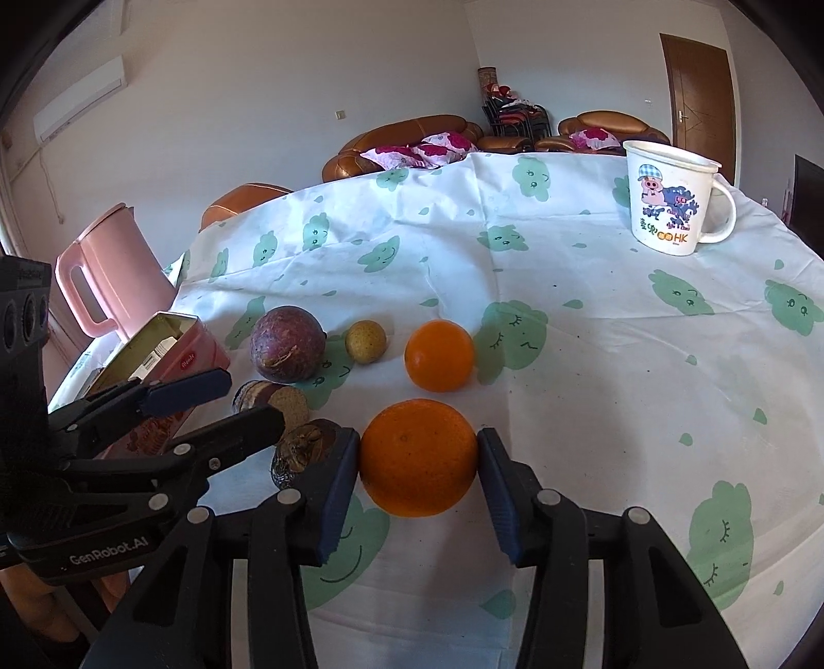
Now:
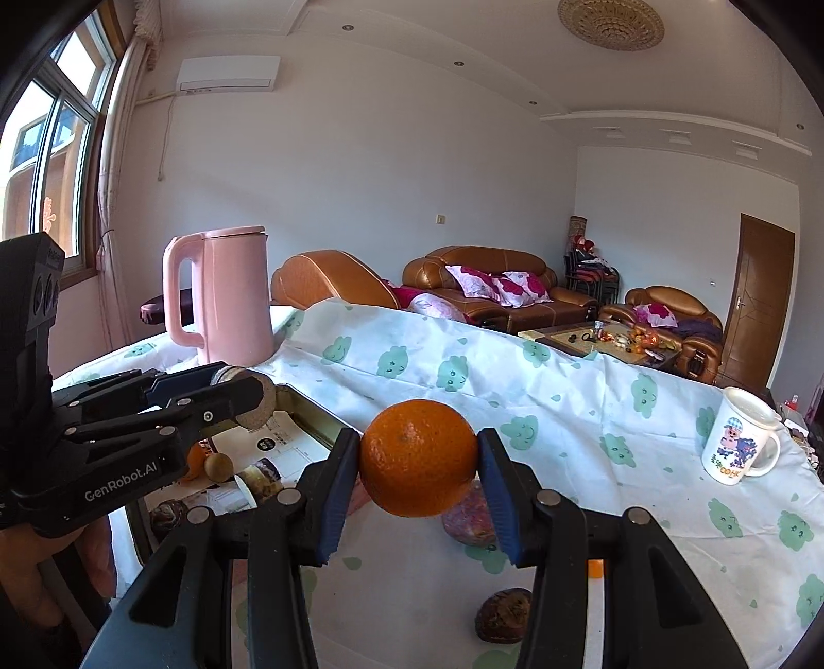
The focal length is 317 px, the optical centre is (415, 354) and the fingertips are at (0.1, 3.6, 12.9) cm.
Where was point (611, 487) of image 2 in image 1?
[480, 274]
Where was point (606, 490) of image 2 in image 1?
[473, 279]
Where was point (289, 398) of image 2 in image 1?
[166, 323]
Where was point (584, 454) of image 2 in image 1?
[449, 251]
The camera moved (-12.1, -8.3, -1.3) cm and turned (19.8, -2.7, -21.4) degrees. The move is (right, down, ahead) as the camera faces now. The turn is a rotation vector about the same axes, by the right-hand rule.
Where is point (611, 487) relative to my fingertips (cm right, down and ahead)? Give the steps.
Match in image 1: (480, 274)
Lens distortion: too large to triangulate
Depth by eye ≈ 23.4 cm
Right of the camera ≈ 18.2 cm
Down from the camera ≈ 12.3 cm
Offset = (right, down, depth) - fingertips = (18.2, 12.3, 23.4) - (0.1, 3.6, 12.9) = (18.1, 8.7, 10.5) cm
Between the fingers? no
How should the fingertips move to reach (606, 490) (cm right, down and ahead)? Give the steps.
Match in image 1: (473, 279)
Lens distortion: too large to triangulate
Depth by eye ≈ 23.3 cm
Right of the camera ≈ 17.5 cm
Down from the camera ≈ 12.5 cm
Offset = (right, down, depth) - fingertips = (17.5, 12.5, 23.3) - (0.1, 3.6, 12.9) = (17.4, 8.9, 10.4) cm
Between the fingers? no
